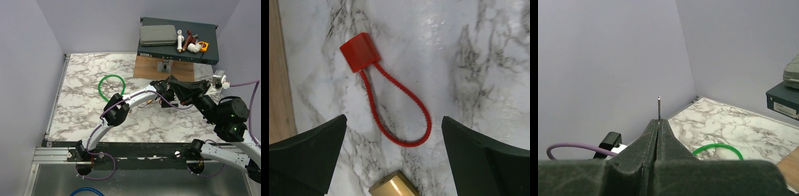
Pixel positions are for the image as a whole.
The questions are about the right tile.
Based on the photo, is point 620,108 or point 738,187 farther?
point 620,108

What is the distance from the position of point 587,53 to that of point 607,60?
0.08m

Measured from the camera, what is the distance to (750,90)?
86.9 centimetres

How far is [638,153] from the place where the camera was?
8.6 centimetres

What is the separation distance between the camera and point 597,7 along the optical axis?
2.429 ft

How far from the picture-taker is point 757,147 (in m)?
0.73

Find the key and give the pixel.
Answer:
(659, 107)

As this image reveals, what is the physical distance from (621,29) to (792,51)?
1.990 ft

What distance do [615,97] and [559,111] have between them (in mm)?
216

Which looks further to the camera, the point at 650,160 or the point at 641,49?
the point at 641,49

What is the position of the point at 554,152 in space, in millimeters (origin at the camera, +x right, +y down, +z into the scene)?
(-424, 201, 775)

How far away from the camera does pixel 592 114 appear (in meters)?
0.83

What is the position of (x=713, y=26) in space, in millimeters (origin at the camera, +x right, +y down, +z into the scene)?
(183, -291, 855)

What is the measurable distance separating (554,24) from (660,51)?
43.4 centimetres

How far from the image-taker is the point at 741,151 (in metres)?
0.73

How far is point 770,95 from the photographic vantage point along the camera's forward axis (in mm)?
443

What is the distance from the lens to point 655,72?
0.97 metres

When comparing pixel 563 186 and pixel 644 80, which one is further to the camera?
pixel 644 80
